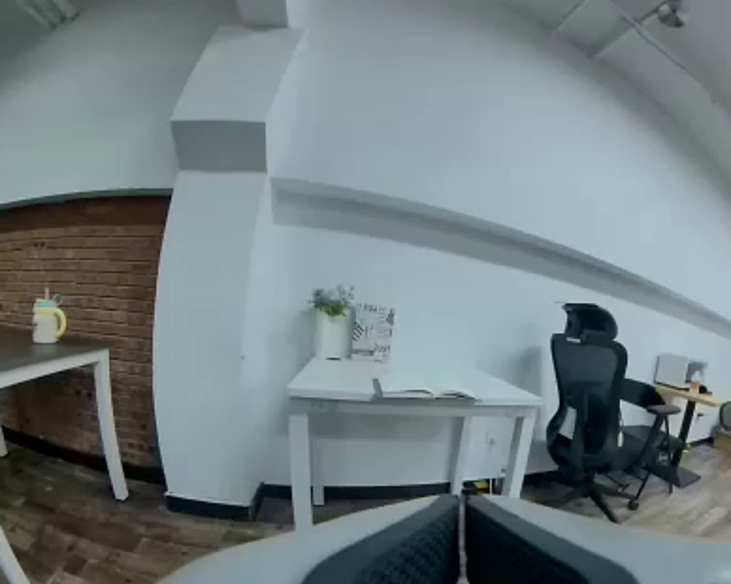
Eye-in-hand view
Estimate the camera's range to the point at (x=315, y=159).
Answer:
The depth is 1.24 m.
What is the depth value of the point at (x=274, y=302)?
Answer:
Somewhere near 1.34 m.
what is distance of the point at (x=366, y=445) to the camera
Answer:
The depth is 1.29 m.
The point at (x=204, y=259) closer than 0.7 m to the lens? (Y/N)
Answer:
N
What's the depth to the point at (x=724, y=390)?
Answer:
The depth is 1.43 m.
